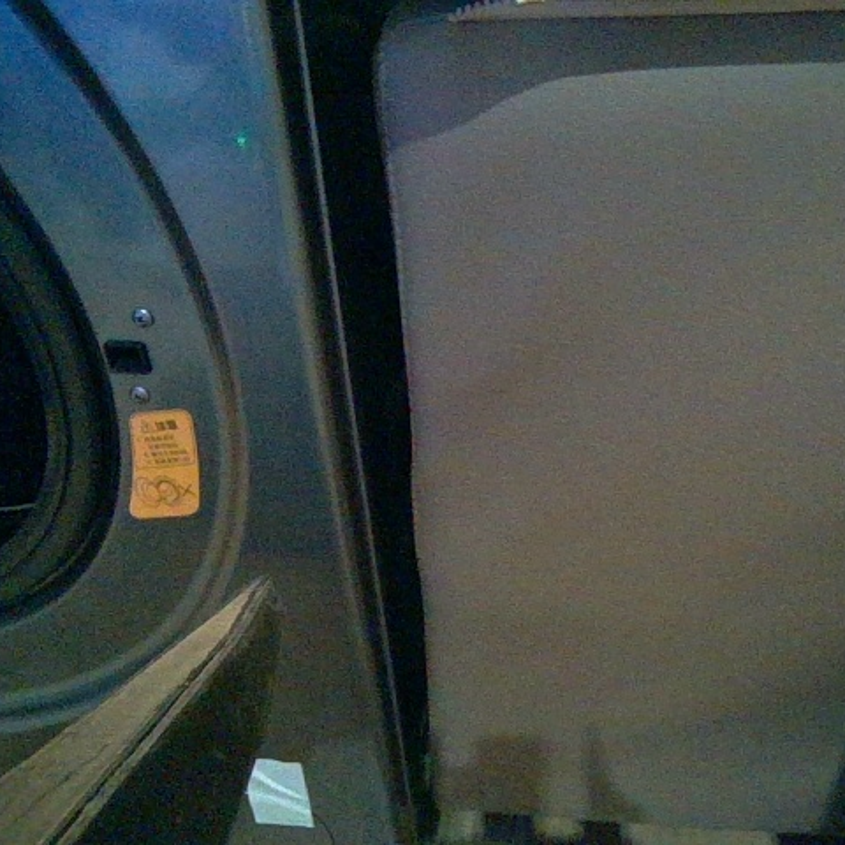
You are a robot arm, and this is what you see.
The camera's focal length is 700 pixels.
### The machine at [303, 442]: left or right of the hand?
left

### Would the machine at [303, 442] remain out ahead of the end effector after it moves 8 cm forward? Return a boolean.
true

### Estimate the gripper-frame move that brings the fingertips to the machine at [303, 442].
left by 9.5 cm, down by 9.4 cm, forward by 19.6 cm

